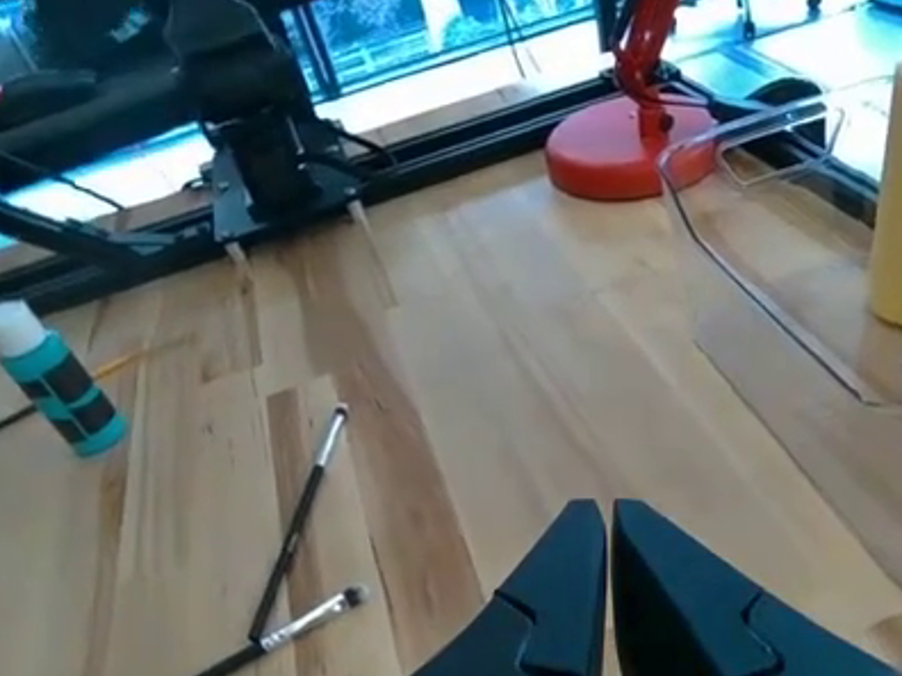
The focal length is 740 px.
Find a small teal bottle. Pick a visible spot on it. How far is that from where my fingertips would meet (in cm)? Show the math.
Where the fingertips would meet: at (615, 524), depth ≈ 10.9 cm
Small teal bottle: at (46, 372), depth ≈ 41.9 cm
Forward = object depth − fingertip depth = 41.9 − 10.9 = 31.0 cm
Right of the fingertips ≈ -29.6 cm
Down from the fingertips ≈ -3.4 cm
Total distance = √(forward² + right² + down²) = √(31.0² + (-29.6)² + (-3.4)²) = 43.0 cm
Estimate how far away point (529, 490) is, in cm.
37.4
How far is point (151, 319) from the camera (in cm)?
57.5
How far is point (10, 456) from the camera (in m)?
0.474
